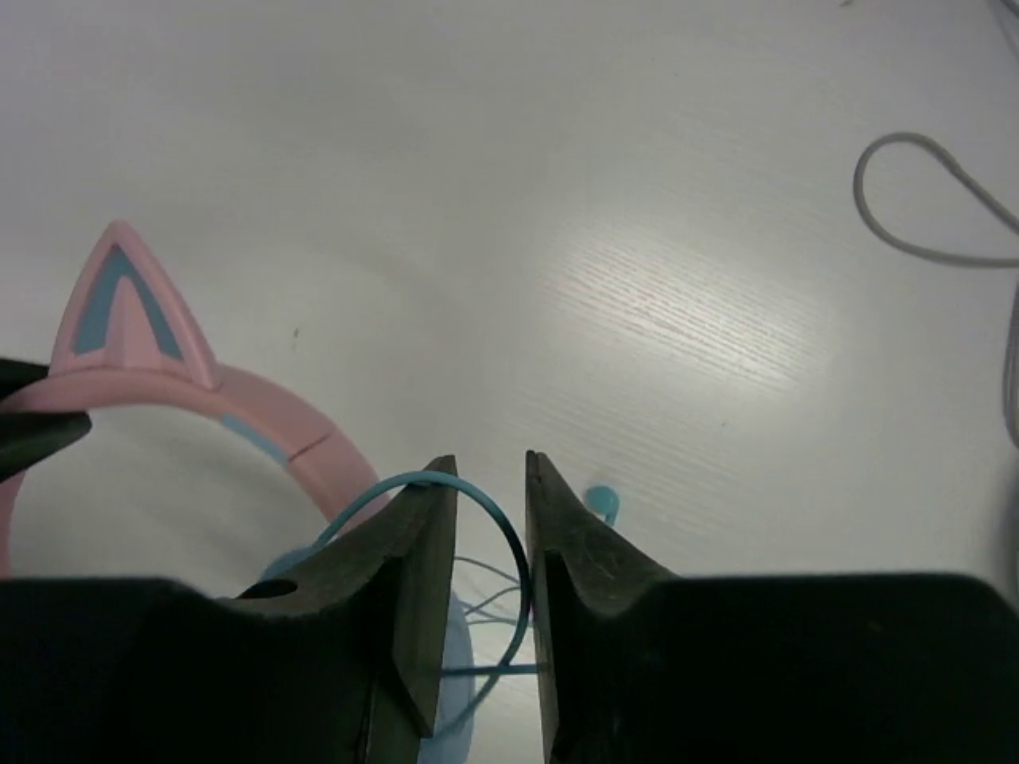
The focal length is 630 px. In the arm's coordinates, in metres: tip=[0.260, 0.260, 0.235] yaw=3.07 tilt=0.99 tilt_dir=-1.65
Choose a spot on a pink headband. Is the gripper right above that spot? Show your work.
Pink headband: pixel (129, 349)
Spot straight below the gripper: (500, 461)
Error right in the picture ≈ -0.103 m
Error up in the picture ≈ 0.033 m
Picture right, in the arm's axes = (cos(yaw), sin(yaw)) = (cos(3.07), sin(3.07)) = (-0.997, 0.072)
Picture up, in the arm's axes = (-sin(yaw), cos(yaw)) = (-0.072, -0.997)
Move = error right × picture right + error up × picture up = -0.103 × (-0.997, 0.072) + 0.033 × (-0.072, -0.997) = (0.100, -0.040) m
New position = tip + move = (0.260, 0.260) + (0.100, -0.040) = (0.360, 0.220) m
Length of the move = √(0.100² + (-0.040)²) = 0.108 m
Lined up (within 0.02 m)? 0.108 ≥ 0.02, so no
